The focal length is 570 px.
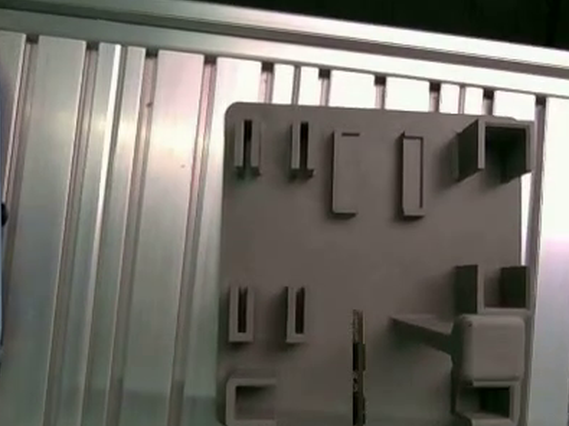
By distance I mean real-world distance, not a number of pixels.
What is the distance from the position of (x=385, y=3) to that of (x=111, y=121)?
100.6 centimetres

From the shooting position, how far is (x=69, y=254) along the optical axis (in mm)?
383

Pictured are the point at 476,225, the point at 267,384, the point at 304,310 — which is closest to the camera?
the point at 267,384

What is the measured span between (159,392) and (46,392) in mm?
72

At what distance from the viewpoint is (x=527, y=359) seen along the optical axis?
382mm

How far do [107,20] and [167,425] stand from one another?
275 millimetres

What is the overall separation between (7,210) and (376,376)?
265mm

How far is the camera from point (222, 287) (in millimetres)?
377

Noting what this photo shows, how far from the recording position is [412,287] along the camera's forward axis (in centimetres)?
38.0

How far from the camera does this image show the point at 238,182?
1.265 feet

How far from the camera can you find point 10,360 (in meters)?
0.374

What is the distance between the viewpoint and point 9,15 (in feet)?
1.319

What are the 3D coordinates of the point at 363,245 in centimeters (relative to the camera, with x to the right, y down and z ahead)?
(5.4, 2.2, 38.2)

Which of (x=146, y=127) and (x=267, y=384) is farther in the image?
(x=146, y=127)

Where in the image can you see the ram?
(356,383)

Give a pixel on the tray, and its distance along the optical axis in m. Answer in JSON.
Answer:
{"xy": [368, 268], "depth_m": 0.381}

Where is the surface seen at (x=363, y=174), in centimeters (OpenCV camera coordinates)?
(5.4, -2.6, 38.8)

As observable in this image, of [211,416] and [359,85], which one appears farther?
[359,85]

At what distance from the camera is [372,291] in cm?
37.9
